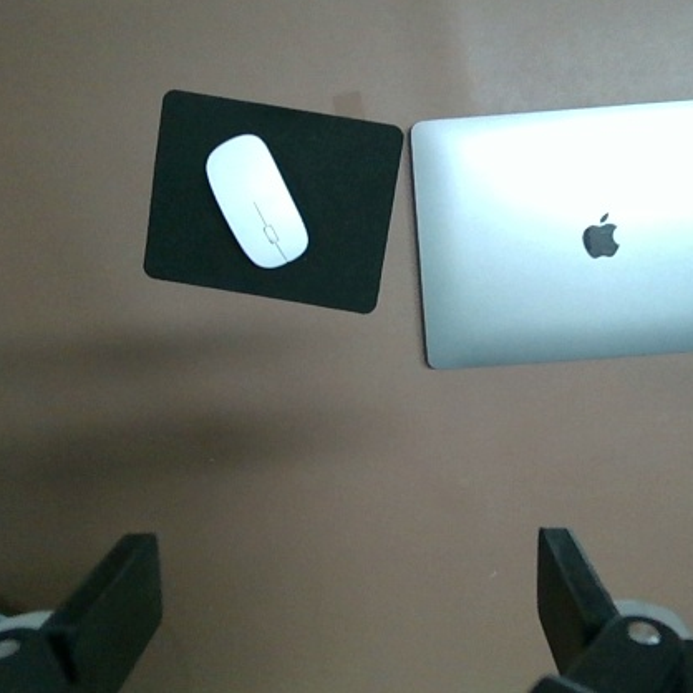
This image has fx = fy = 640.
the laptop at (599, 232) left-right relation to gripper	Right
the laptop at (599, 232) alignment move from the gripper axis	18 centimeters right / 9 centimeters up
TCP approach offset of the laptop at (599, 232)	38 centimeters
